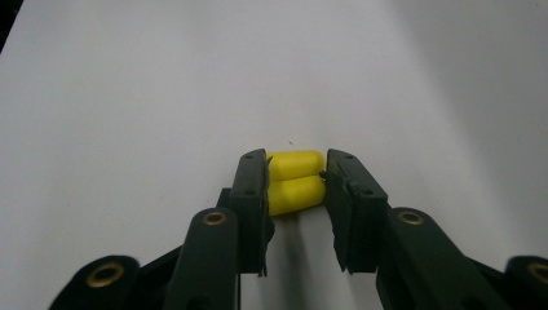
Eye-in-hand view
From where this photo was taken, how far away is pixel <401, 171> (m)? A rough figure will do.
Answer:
0.12 m
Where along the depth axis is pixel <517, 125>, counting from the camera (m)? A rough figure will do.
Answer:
0.13 m
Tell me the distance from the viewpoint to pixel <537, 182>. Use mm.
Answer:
116 mm
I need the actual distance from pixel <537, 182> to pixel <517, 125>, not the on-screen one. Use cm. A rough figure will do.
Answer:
3 cm
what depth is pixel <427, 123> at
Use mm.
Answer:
129 mm
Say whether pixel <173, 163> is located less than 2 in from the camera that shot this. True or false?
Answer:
false
